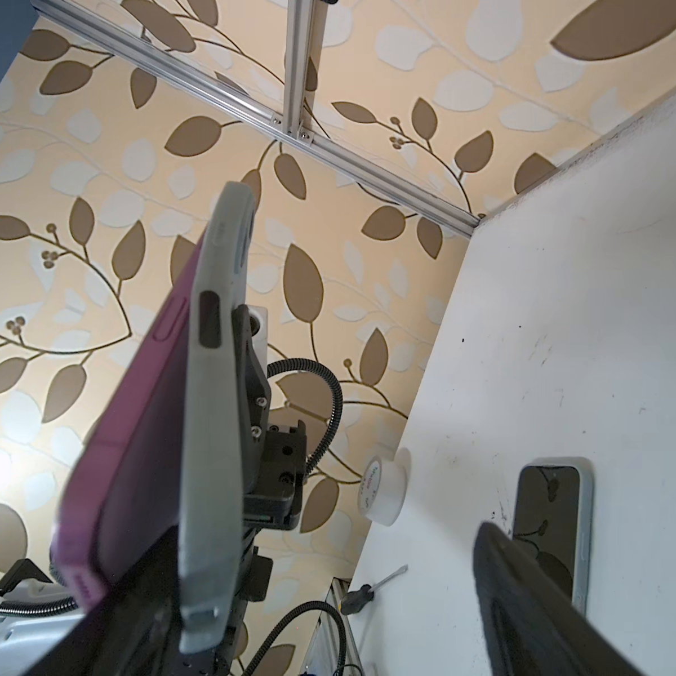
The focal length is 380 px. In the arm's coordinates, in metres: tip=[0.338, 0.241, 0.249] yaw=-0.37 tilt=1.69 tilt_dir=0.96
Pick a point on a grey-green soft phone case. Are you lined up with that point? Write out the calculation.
Grey-green soft phone case: at (209, 445)
Spot straight below the gripper: (327, 545)
Error right in the image ≈ 0.018 m (as if seen from straight overhead; perspective puts the point's pixel left of the landing spot)
Error up in the image ≈ -0.013 m (as if seen from straight overhead; perspective puts the point's pixel above the landing spot)
Image right, in the arm's axes = (cos(yaw), sin(yaw)) = (cos(-0.37), sin(-0.37)) = (0.932, -0.362)
Image up, in the arm's axes = (-sin(yaw), cos(yaw)) = (0.362, 0.932)
Move = error right × image right + error up × image up = 0.018 × (0.932, -0.362) + (-0.013) × (0.362, 0.932) = (0.012, -0.019) m
Goal = tip + move = (0.338, 0.241) + (0.012, -0.019) = (0.350, 0.222) m
Distance to move = √(0.012² + (-0.019)²) = 0.022 m
Lined up (within 0.02 m)? 0.022 ≥ 0.02, so no
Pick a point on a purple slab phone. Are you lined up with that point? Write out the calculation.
Purple slab phone: at (128, 445)
Spot straight below the gripper: (327, 545)
Error right in the image ≈ 0.014 m (as if seen from straight overhead; perspective puts the point's pixel left of the landing spot)
Error up in the image ≈ -0.017 m (as if seen from straight overhead; perspective puts the point's pixel above the landing spot)
Image right, in the arm's axes = (cos(yaw), sin(yaw)) = (cos(-0.37), sin(-0.37)) = (0.932, -0.362)
Image up, in the arm's axes = (-sin(yaw), cos(yaw)) = (0.362, 0.932)
Move = error right × image right + error up × image up = 0.014 × (0.932, -0.362) + (-0.017) × (0.362, 0.932) = (0.007, -0.021) m
Goal = tip + move = (0.338, 0.241) + (0.007, -0.021) = (0.345, 0.220) m
Distance to move = √(0.007² + (-0.021)²) = 0.022 m
Lined up (within 0.02 m)? 0.022 ≥ 0.02, so no
